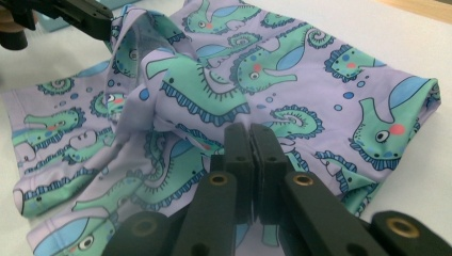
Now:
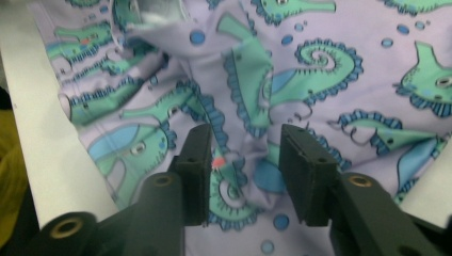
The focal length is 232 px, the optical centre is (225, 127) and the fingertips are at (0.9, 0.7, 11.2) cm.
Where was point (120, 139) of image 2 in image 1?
[69, 234]
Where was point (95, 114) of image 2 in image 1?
[48, 206]
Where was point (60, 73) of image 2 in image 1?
[23, 160]
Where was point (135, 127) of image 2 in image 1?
[85, 220]
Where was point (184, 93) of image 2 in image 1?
[134, 182]
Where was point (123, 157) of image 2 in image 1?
[69, 253]
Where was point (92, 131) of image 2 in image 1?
[41, 229]
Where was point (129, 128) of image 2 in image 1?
[79, 221]
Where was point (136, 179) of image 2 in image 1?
out of view
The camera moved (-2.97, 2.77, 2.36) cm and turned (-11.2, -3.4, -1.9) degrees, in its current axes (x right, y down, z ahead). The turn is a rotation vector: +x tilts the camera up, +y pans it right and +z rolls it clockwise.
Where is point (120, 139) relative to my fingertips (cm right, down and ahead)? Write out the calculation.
Match in image 1: (69, 234)
Lens distortion: small
Without the rotation = (69, 234) rotated by (11.2, 3.4, 1.9) degrees = (95, 176)
Shift in y = 176 - 139 = 37 px
Pixels from centre = 176 - 127 = 49 px
Depth = (focal length * move down - pixels from centre * move ahead) / shift = (232 * 2.77 - 49 * 2.36) / 37 = (642.64 - 115.64) / 37 = 527 / 37 = 14.2 cm
Right of the camera = (x - centre x) * depth / focal length = (120 - 225) * 14.2 / 232 = -6.4 cm
Down from the camera = (y - centre y) * depth / focal length = (139 - 127) * 14.2 / 232 = 0.7 cm
From the fingertips = (right, down, depth) - fingertips = (-6.4, 0.7, 14.2) - (0.9, 0.7, 11.2) = (-7.3, 0.0, 3.0) cm
Between the fingers? no
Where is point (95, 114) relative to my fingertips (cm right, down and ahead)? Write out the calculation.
Match in image 1: (48, 206)
Lens distortion: small
Without the rotation = (48, 206) rotated by (11.2, 3.4, 1.9) degrees = (74, 151)
Shift in y = 151 - 114 = 37 px
Pixels from centre = 151 - 127 = 24 px
Depth = (focal length * move down - pixels from centre * move ahead) / shift = (232 * 2.77 - 24 * 2.36) / 37 = (642.64 - 56.64) / 37 = 586 / 37 = 15.8 cm
Right of the camera = (x - centre x) * depth / focal length = (95 - 225) * 15.8 / 232 = -8.9 cm
Down from the camera = (y - centre y) * depth / focal length = (114 - 127) * 15.8 / 232 = -0.9 cm
From the fingertips = (right, down, depth) - fingertips = (-8.9, -0.9, 15.8) - (0.9, 0.7, 11.2) = (-9.8, -1.6, 4.6) cm
Between the fingers? no
